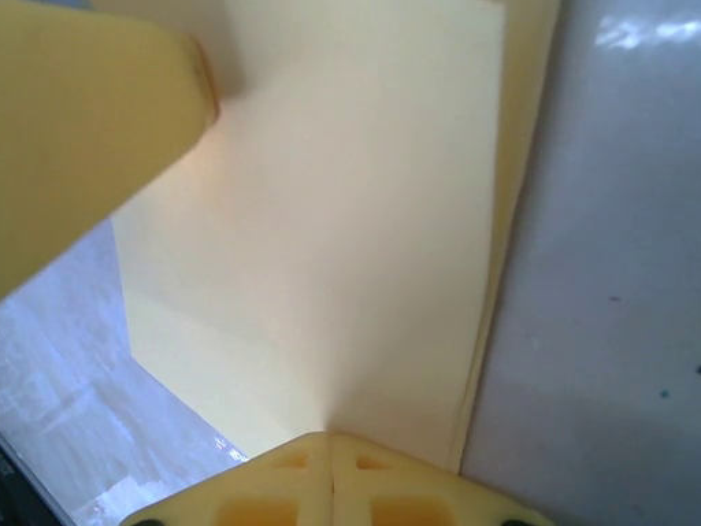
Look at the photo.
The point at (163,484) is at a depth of 15.5 cm.
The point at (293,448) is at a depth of 8.2 cm.
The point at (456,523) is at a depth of 6.4 cm.
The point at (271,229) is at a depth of 8.3 cm.
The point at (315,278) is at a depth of 8.0 cm.
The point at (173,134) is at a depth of 6.7 cm.
